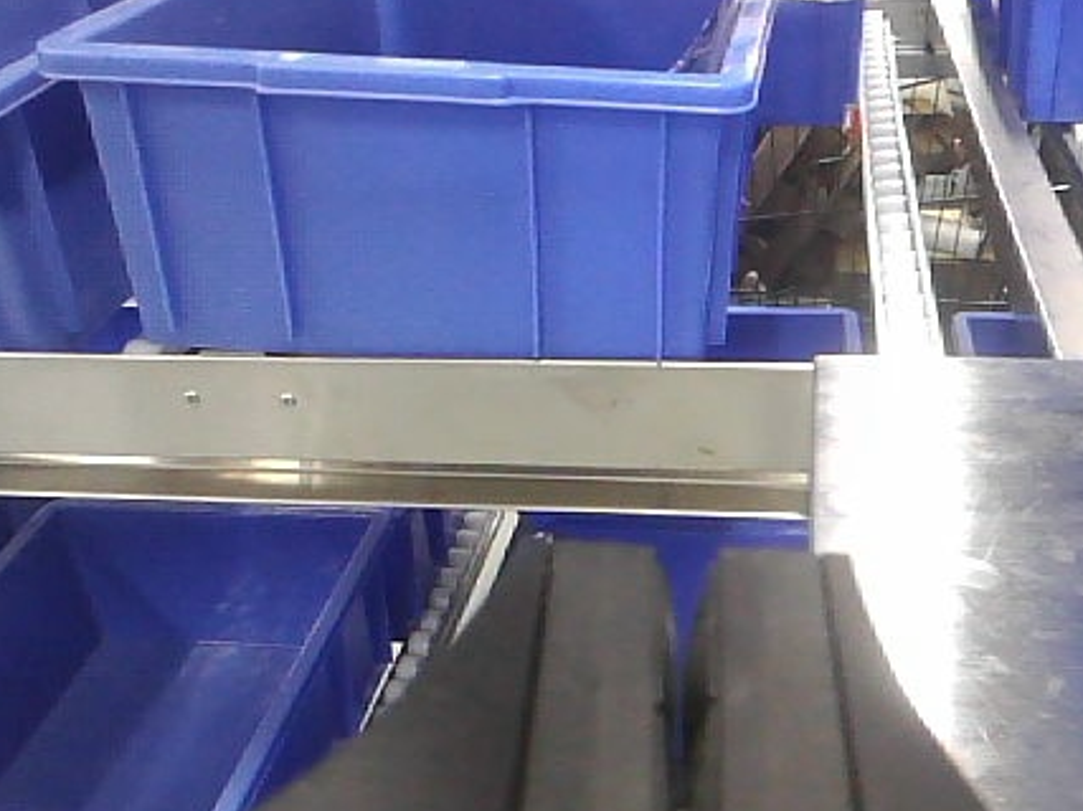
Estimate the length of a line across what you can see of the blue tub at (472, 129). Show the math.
Real size: about 31.5 cm
Endpoints: (92, 117), (752, 138)
Size in pixels = sqrt((752 - 92)^2 + (138 - 117)^2) = 660 px
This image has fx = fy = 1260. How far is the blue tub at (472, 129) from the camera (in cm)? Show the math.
Depth = focal length * real size / size in pixels = 1260 * 31.5 / 660 = 60.1 cm
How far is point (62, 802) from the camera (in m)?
1.052
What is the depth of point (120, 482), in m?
0.709
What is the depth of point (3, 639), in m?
1.082
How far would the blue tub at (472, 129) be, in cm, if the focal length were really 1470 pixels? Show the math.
Depth = focal length * real size / size in pixels = 1470 * 31.5 / 660 = 70.2 cm
